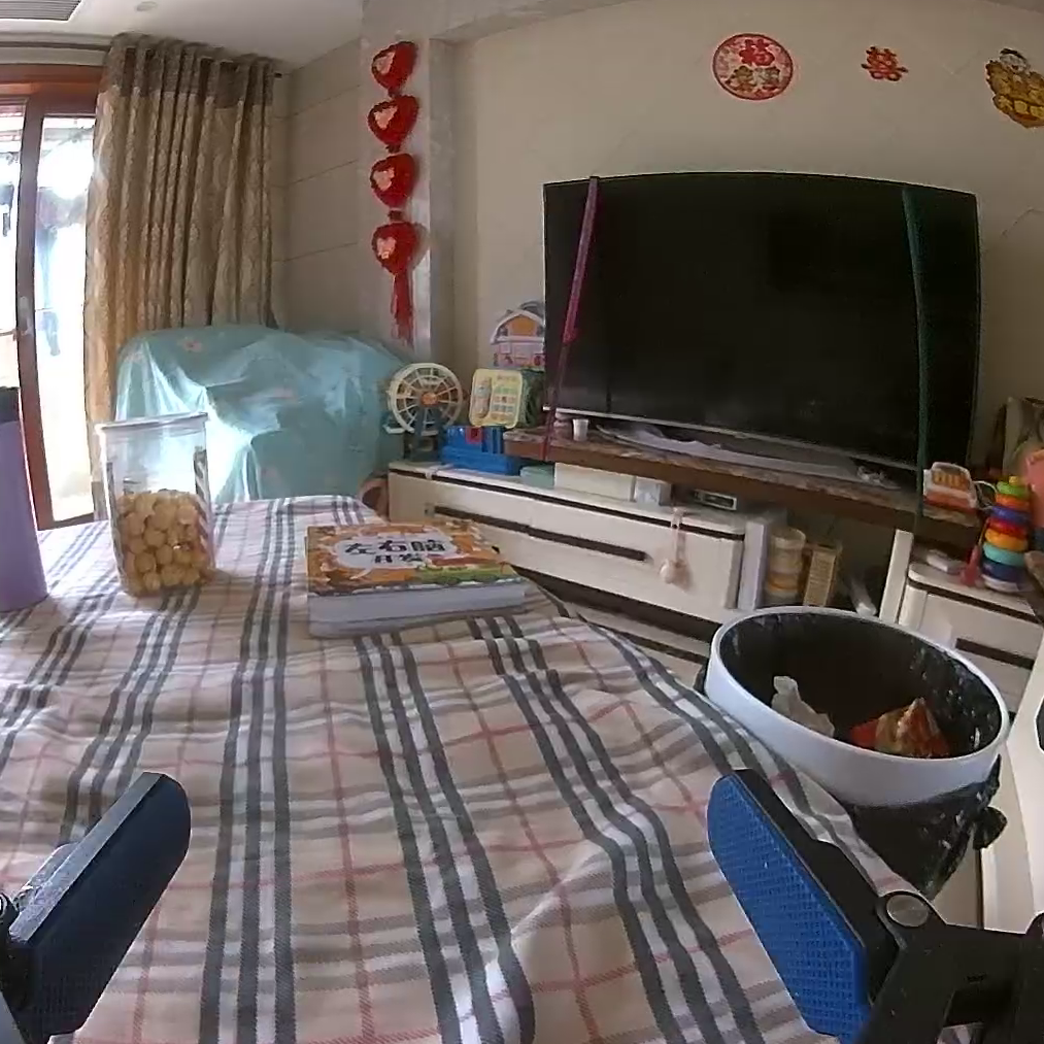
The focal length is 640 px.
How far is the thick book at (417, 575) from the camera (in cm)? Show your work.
True span ≈ 15.5 cm
Opposite edges: (308, 581), (513, 570)
Span in the image = √((513 − 308)² + (581 − 570)²) = 205 px
Depth = focal length × true span ÷ span in the image = 640 × 15.5 ÷ 205 = 48.4 cm
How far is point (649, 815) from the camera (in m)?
0.256
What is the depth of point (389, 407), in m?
2.001
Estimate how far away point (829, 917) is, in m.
0.062
